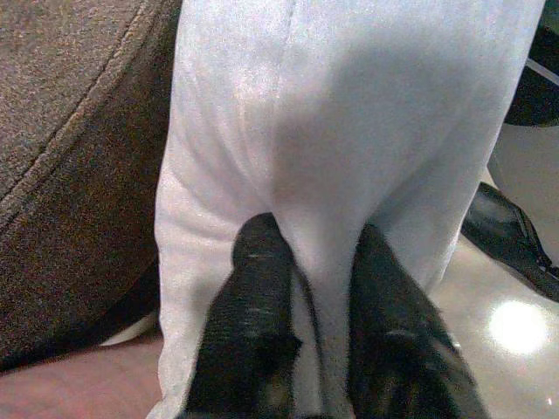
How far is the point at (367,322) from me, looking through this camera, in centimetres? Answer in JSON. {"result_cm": 6.4}
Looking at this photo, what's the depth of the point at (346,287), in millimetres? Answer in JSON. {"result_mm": 73}
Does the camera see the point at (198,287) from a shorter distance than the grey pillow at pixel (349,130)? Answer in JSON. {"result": false}
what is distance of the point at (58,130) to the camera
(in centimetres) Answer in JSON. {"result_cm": 14.8}
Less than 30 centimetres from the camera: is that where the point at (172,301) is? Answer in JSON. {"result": true}
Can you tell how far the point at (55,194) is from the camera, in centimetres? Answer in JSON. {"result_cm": 15.7}
